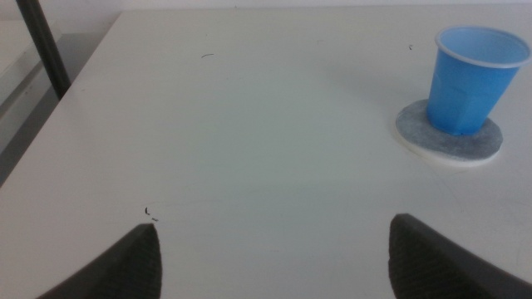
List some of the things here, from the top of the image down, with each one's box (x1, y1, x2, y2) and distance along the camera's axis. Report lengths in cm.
blue plastic cup: [426, 26, 532, 135], 28.0 cm
gray round coaster: [396, 100, 503, 162], 33.9 cm

